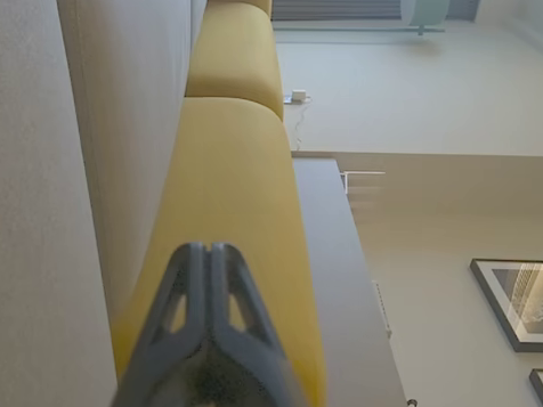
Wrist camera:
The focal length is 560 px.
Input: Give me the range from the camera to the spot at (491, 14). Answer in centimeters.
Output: 390.3 centimeters.
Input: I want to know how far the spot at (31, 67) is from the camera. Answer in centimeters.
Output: 32.6 centimeters.
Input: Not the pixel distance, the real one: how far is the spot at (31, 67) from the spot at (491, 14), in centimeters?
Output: 409.1 centimeters.
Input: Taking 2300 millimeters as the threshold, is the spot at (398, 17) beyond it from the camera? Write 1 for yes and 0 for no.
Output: 1
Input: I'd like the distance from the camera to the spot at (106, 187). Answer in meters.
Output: 0.712 meters.
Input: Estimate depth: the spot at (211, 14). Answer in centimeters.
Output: 258.8 centimeters.
